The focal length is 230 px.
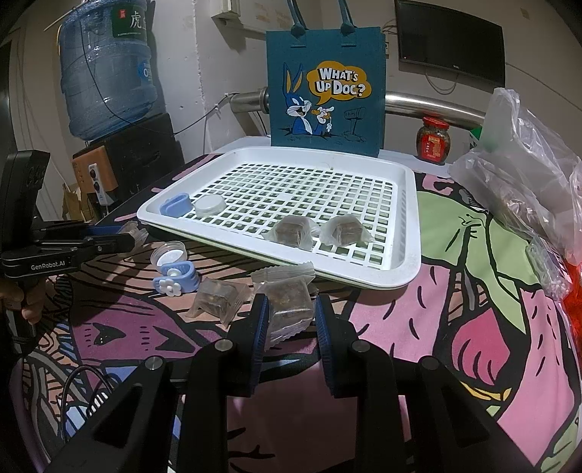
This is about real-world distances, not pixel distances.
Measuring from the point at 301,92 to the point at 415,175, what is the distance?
0.997 feet

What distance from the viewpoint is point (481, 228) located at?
236 millimetres

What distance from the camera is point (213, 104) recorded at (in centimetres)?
53.4

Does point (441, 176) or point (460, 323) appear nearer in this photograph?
point (460, 323)

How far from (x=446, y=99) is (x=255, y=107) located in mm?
1326

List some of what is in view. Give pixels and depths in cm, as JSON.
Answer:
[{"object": "teal bag", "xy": [325, 88], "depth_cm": 42.9}, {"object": "white tray", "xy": [408, 214], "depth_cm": 21.0}]

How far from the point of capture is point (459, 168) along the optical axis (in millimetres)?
319

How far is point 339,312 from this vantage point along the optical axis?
171mm

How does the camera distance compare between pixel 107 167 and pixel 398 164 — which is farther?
pixel 107 167

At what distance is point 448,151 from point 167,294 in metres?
0.571

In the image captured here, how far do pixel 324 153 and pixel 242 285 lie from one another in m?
0.265

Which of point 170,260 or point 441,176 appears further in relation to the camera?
point 441,176

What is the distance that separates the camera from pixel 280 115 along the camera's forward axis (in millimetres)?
494

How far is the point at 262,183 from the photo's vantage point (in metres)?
0.334

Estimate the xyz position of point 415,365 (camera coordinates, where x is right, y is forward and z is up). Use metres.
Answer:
(0.045, 0.067, -0.047)

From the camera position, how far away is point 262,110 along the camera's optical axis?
22.64 inches

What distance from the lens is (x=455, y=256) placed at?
202mm

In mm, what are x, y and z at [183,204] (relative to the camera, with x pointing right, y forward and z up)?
(-136, 273, 40)
